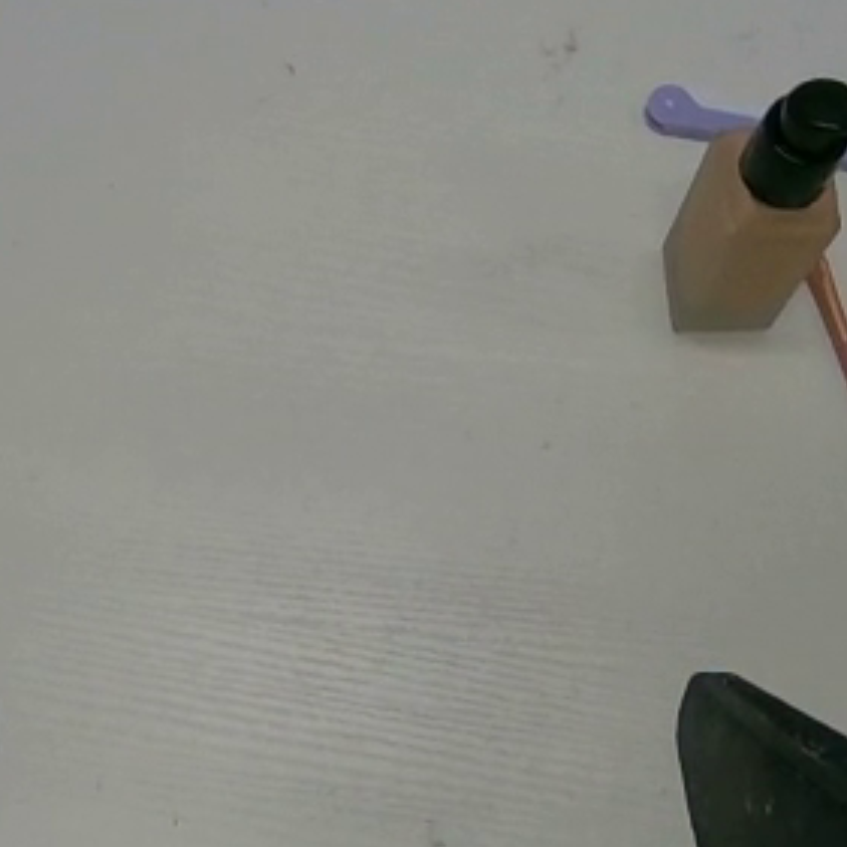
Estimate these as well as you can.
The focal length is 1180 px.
(1) How wide does the hand have to open to take the dark cap?
Solution: 2.0 cm
(2) To grasp the tan bottle, what opening width is needed?
Solution: 3.9 cm
